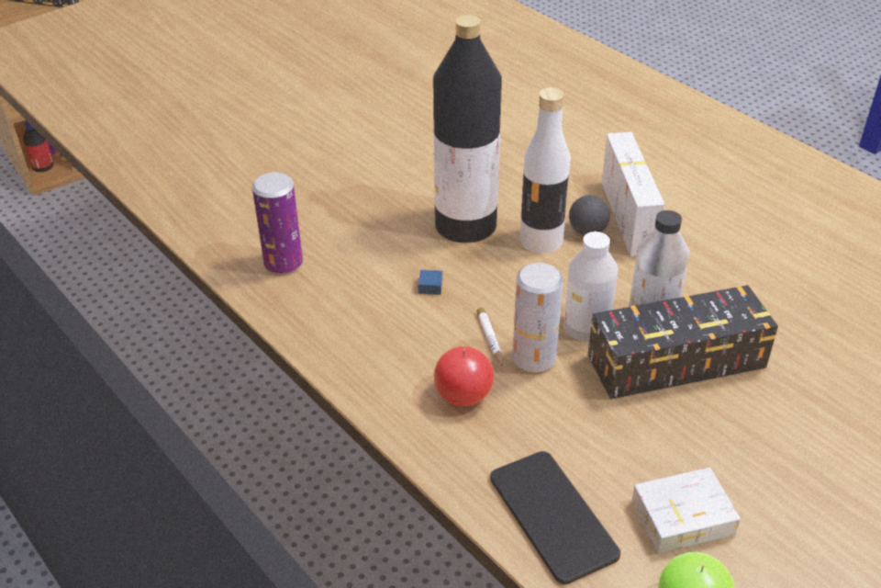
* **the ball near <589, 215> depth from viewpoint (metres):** 1.41
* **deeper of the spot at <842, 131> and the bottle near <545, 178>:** spot at <842, 131>
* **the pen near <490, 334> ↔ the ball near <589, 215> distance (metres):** 0.24
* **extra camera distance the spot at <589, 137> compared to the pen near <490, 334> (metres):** 0.35
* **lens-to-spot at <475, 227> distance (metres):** 1.42
